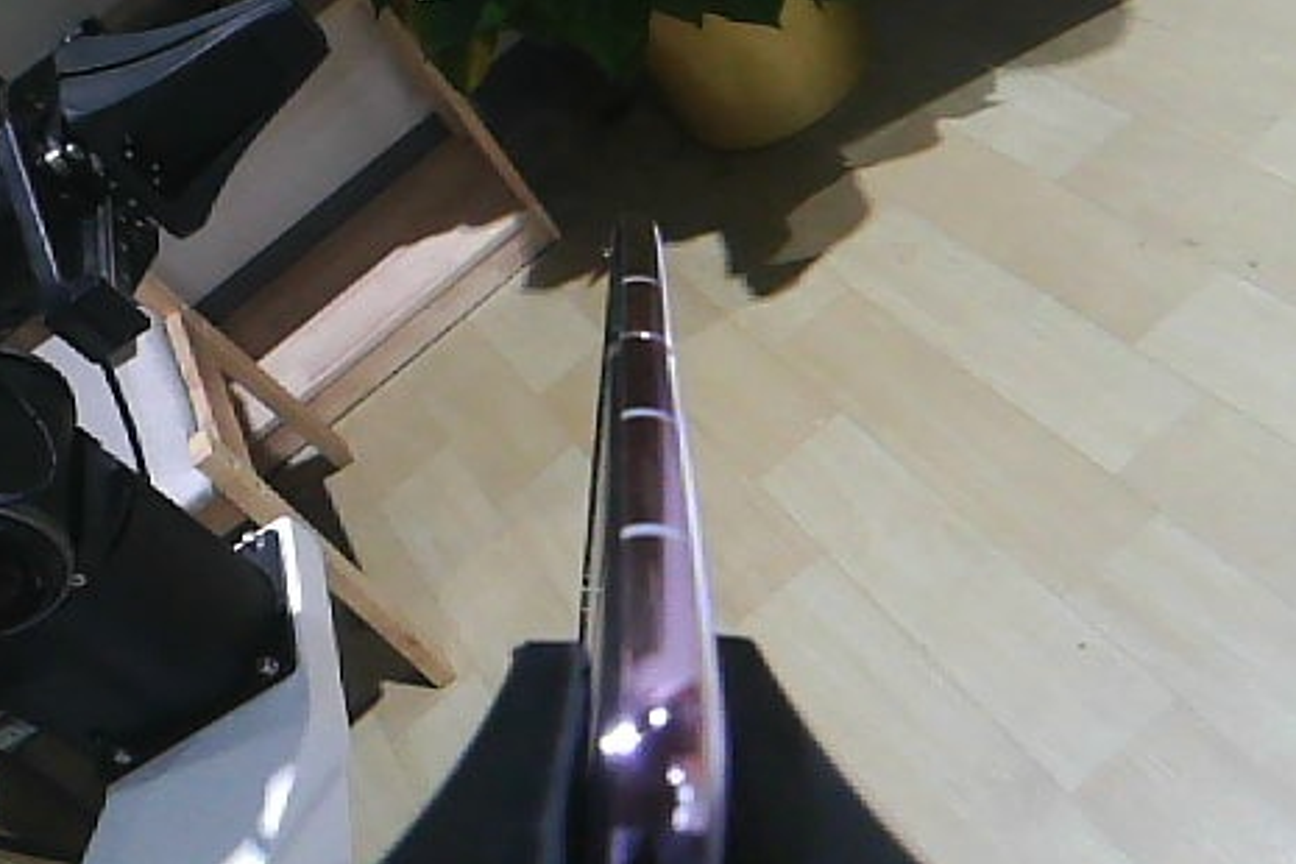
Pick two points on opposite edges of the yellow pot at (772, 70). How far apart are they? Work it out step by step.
True span ≈ 27.6 cm
Edges: (659, 89), (866, 55)
Span in pixels = √((866 − 659)² + (89 − 55)²) = 210 px
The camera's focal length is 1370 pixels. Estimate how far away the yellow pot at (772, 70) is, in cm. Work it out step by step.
Depth = focal length × true span / span in pixels = 1370 × 27.6 / 210 = 180.1 cm
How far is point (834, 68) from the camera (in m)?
1.802
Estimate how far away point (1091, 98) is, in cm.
164.8
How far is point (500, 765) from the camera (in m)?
0.092
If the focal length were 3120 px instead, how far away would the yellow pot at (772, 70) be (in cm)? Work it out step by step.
Depth = focal length × true span / span in pixels = 3120 × 27.6 / 210 = 410.1 cm
